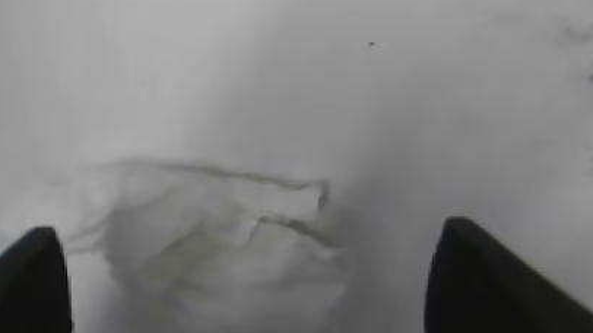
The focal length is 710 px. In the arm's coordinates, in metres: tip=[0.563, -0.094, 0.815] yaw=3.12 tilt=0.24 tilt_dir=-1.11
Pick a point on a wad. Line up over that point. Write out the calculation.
Wad: at (211, 253)
Where the gripper would land: (262, 226)
Error right in the image ≈ -0.012 m
Error up in the image ≈ -0.007 m
Image right, in the arm's axes = (cos(yaw), sin(yaw)) = (cos(3.12), sin(3.12)) = (-1.000, 0.022)
Image up, in the arm's axes = (-sin(yaw), cos(yaw)) = (-0.022, -1.000)
Move = error right × image right + error up × image up = -0.012 × (-1.000, 0.022) + (-0.007) × (-0.022, -1.000) = (0.012, 0.007) m
Goal = tip + move = (0.563, -0.094) + (0.012, 0.007) = (0.575, -0.087) m
Length of the move = √(0.012² + 0.007²) = 0.014 m
Lined up before the move (within 0.02 m)? 0.014 < 0.02, so yes
